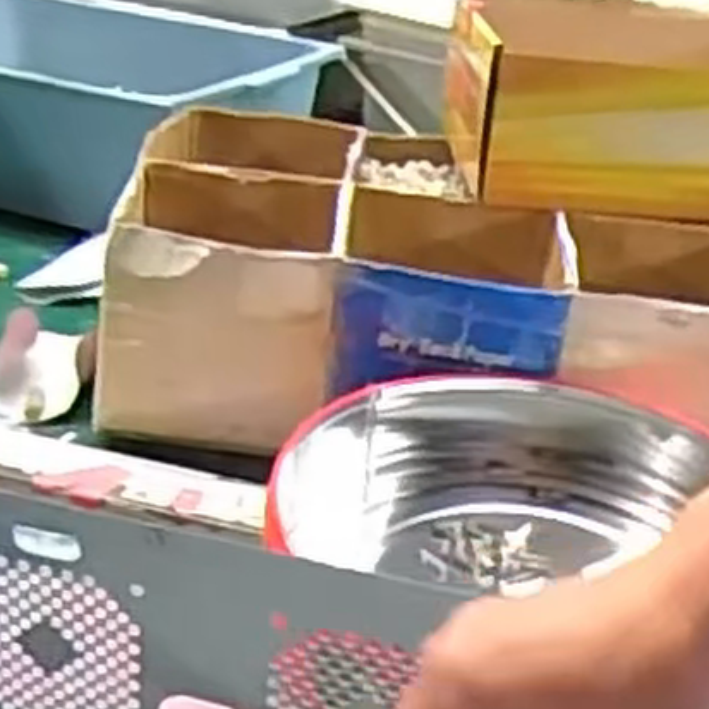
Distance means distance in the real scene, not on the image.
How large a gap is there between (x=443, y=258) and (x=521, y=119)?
0.330 feet

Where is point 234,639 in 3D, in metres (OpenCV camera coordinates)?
(-0.043, 0.103, 0.492)

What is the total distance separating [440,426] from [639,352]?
12.7 cm

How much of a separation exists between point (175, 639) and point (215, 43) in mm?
813

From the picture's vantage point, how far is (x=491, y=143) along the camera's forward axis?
0.80 meters

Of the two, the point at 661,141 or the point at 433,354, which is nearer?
the point at 433,354

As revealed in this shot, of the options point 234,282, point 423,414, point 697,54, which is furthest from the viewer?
point 697,54

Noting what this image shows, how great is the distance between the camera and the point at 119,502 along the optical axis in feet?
2.29

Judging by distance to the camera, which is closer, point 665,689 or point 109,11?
point 665,689

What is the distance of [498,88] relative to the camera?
0.78 m

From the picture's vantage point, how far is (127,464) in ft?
2.36

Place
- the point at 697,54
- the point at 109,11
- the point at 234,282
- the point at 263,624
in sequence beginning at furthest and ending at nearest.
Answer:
the point at 109,11 → the point at 697,54 → the point at 234,282 → the point at 263,624

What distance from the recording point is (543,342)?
0.71m

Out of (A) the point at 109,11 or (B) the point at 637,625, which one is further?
(A) the point at 109,11

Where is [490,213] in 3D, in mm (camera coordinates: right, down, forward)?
(81, -84, 820)

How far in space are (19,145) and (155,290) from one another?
42.5 centimetres

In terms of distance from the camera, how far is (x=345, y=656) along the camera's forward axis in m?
0.48

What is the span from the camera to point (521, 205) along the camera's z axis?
0.82 m

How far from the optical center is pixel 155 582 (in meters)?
0.49

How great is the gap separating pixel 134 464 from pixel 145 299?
0.285ft

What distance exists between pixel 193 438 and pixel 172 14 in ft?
2.07

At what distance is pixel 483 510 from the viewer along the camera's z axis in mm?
699

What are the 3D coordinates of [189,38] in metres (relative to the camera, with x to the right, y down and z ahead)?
(-0.146, -0.279, 1.223)
